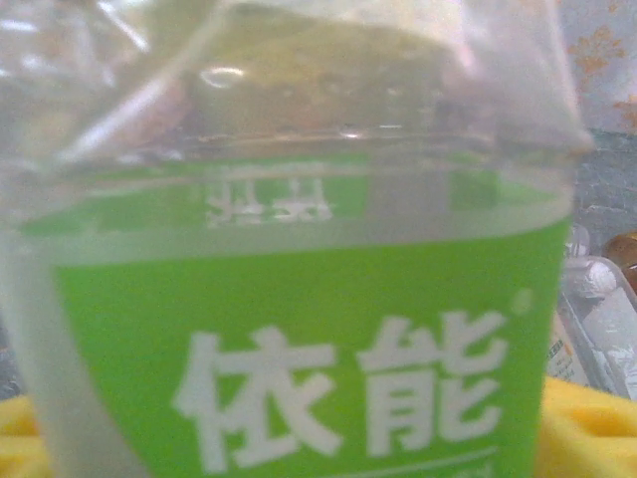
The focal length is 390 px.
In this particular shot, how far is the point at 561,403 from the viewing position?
7.1 cm

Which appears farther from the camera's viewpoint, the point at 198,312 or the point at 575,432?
the point at 575,432

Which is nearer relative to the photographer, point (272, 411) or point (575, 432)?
point (272, 411)

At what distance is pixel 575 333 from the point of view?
0.866 ft

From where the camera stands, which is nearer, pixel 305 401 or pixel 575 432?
pixel 305 401

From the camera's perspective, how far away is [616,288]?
0.278 meters

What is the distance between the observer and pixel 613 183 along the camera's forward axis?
1.470 feet

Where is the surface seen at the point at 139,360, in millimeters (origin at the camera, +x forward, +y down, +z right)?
(38, 12, -18)

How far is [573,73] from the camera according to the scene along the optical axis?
485 millimetres

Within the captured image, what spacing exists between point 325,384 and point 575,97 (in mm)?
585

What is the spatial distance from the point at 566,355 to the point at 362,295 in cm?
29.9

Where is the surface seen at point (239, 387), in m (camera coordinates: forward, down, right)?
(0.038, 0.015, -0.008)

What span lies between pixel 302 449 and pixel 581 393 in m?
0.065

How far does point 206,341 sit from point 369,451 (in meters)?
0.020

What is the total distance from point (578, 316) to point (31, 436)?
0.304m

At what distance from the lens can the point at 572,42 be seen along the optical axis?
0.463 m

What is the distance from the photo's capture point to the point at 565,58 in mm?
475

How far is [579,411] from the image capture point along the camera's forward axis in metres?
0.069

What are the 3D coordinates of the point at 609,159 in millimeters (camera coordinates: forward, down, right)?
(474, -93, 353)

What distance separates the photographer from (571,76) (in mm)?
486

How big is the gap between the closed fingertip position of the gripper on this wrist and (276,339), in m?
0.061

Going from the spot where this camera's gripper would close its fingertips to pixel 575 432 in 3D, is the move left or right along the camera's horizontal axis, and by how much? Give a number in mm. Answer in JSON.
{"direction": "right", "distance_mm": 41}

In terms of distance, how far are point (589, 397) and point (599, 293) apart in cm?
25.0

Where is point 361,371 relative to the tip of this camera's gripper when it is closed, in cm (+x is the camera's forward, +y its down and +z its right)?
(-5.4, -2.2, 0.4)
